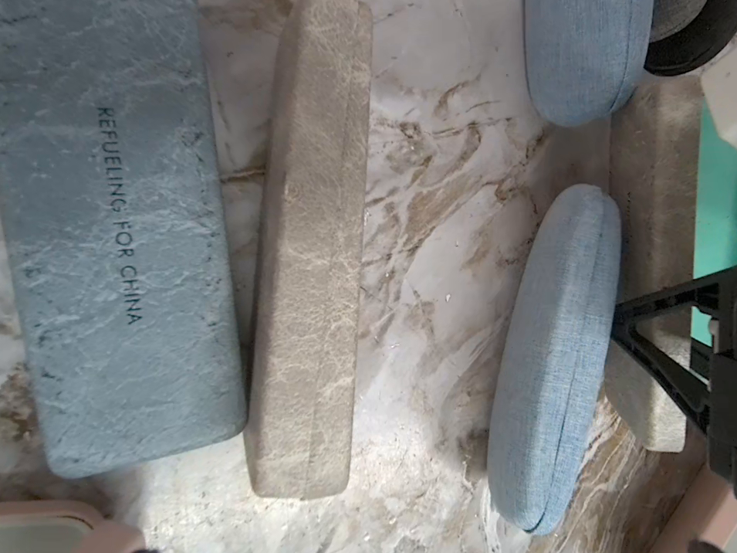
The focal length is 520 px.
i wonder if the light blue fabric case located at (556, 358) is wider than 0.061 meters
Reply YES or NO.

NO.

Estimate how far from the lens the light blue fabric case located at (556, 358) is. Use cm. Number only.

22.9

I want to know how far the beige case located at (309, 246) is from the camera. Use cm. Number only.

16.8

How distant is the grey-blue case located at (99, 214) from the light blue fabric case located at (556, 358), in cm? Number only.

18.3

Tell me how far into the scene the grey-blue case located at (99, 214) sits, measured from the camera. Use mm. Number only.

169

